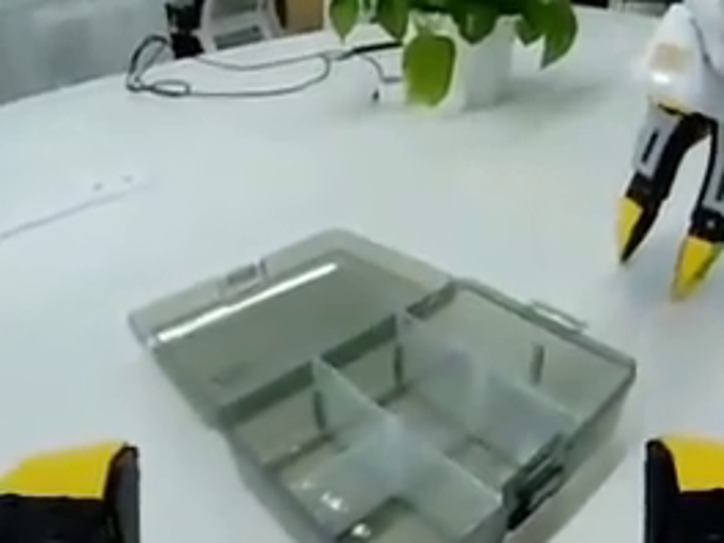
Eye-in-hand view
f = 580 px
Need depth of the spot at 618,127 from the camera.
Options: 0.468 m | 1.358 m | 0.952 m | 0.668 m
0.668 m
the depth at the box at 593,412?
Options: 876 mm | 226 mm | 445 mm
226 mm
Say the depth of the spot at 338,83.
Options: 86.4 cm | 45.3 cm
86.4 cm
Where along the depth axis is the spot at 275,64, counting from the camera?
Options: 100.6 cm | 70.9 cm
100.6 cm
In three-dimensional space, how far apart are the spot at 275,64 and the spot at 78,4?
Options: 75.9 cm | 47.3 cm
47.3 cm
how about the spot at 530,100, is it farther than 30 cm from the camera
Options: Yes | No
Yes
